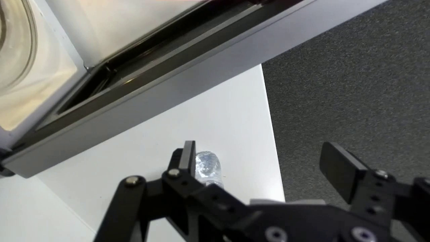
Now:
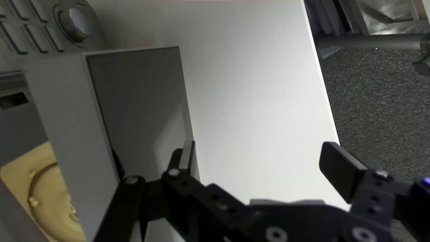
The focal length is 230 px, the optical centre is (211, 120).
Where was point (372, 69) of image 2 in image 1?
out of view
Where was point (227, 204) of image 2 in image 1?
on the gripper
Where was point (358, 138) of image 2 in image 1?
[305, 52]
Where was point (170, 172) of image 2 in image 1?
on the gripper
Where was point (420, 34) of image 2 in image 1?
out of view
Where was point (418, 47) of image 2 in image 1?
out of view
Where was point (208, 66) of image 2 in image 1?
out of view
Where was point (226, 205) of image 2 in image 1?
on the gripper
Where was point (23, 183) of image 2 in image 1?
out of view
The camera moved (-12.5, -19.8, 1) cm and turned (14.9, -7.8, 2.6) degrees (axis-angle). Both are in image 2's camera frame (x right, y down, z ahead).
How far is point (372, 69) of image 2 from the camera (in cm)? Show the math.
In image 1: out of view, so can't triangulate
Estimated depth ~ 125.6 cm
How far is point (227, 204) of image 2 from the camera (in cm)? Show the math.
In image 1: it moves with the camera, so can't triangulate
Estimated depth ~ 8.7 cm
